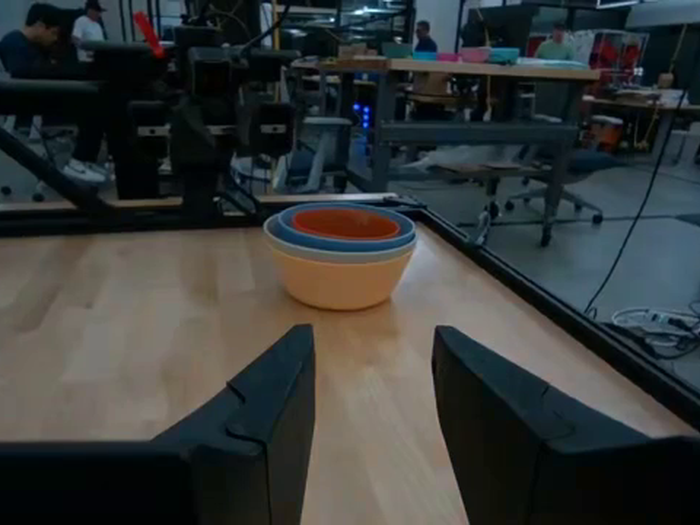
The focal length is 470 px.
I want to know how far the surface at 476,137 is from the surface at 458,457. Use metres. Leave out the unit. 2.87
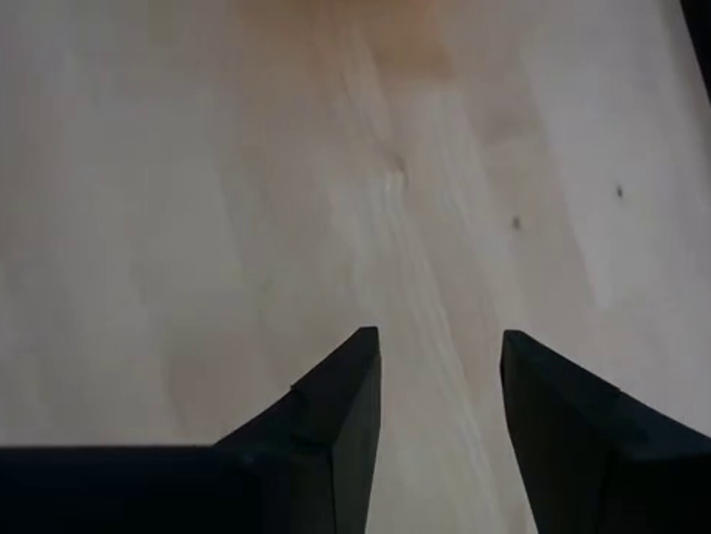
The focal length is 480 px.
I want to know how far the surface at 159,52 is from the surface at 265,424. Use metres. Leave out the unit. 0.21
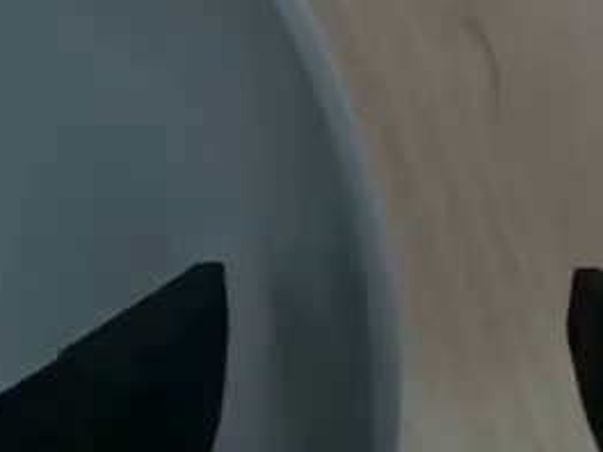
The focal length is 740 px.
I want to know how far the surface at 403,53 is from the surface at 368,279. Use metres. Leave out the unit. 0.04
